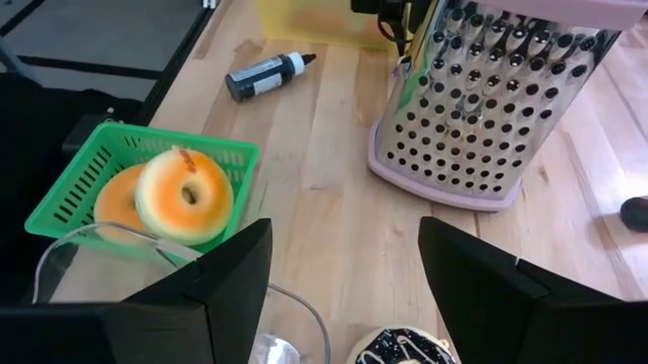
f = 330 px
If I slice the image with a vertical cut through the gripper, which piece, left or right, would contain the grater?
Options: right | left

right

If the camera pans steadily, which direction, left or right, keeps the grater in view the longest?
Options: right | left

right

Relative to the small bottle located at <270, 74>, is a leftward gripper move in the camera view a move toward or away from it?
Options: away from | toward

toward

